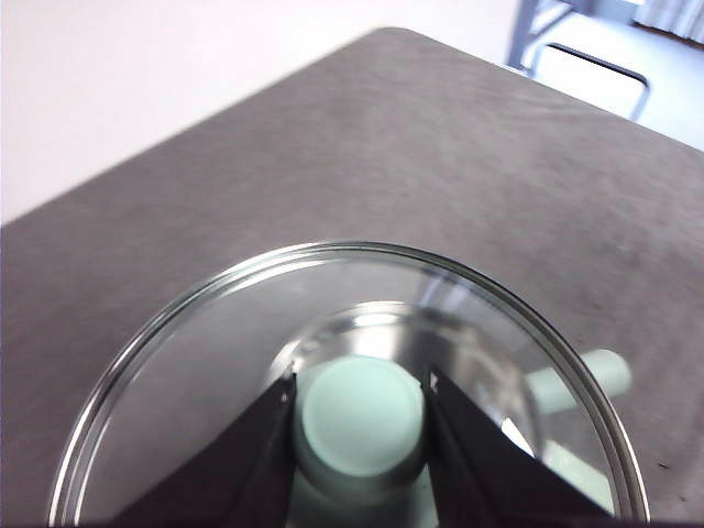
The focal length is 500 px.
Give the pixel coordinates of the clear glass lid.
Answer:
(199, 364)

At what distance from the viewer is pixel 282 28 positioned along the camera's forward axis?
0.718 m

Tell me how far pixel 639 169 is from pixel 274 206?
1.599 feet

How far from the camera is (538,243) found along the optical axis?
1.873ft

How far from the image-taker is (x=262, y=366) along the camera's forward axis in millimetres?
157

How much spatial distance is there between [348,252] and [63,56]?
18.60 inches

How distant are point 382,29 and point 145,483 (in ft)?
2.992

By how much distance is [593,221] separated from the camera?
1.972 feet

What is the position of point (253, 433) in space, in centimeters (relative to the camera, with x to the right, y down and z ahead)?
(-1.9, 3.0, 8.9)

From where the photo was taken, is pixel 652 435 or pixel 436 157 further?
pixel 436 157

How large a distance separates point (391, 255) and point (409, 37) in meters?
0.811

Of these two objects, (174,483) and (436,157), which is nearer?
(174,483)

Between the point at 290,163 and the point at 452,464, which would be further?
the point at 290,163

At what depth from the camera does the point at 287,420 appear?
103 mm

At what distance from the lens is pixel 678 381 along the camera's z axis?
46.4cm

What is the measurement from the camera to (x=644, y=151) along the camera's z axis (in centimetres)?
70.5

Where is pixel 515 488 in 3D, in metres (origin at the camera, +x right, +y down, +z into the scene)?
(0.022, 0.032, 0.072)

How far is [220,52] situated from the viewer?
65.2cm
